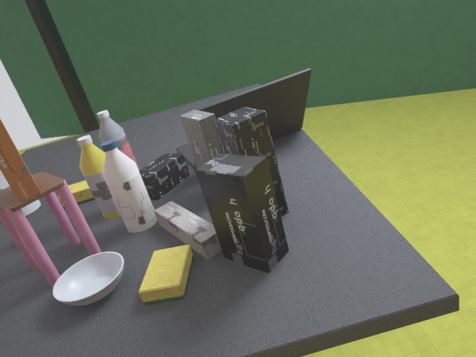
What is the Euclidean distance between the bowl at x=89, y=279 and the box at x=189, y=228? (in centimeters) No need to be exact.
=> 20 cm
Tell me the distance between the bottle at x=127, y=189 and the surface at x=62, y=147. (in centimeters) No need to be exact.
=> 101 cm
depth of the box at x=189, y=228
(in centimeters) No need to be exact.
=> 70 cm
